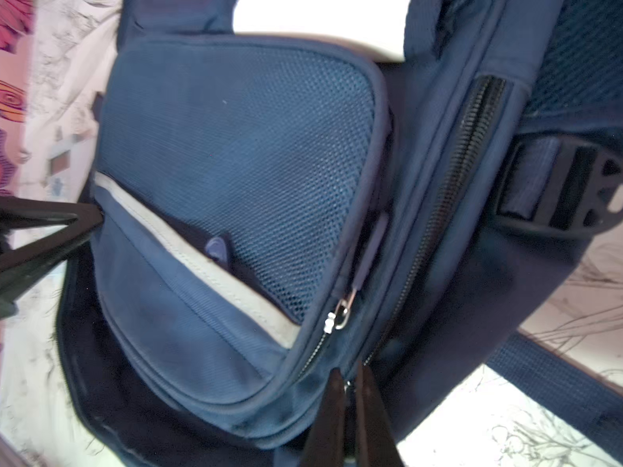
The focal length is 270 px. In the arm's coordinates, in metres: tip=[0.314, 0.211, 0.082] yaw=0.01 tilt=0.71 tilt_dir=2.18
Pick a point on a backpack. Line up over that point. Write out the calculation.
Backpack: at (348, 209)
Spot straight below the gripper: (375, 361)
Offset right in the image ≈ 0.001 m
Offset up in the image ≈ 0.059 m
Image right, in the arm's axes = (cos(yaw), sin(yaw)) = (cos(0.01), sin(0.01)) = (1.000, 0.010)
Image up, in the arm's axes = (-sin(yaw), cos(yaw)) = (-0.010, 1.000)
Move = offset right · image right + offset up · image up = 0.001 · (1.000, 0.010) + 0.059 · (-0.010, 1.000) = (0.000, 0.059) m
New position = tip + move = (0.314, 0.211) + (0.000, 0.059) = (0.314, 0.270) m
Distance to move = √(0.000² + 0.059²) = 0.059 m
Lined up to begin with (within 0.02 m)? 0.059 ≥ 0.02, so no
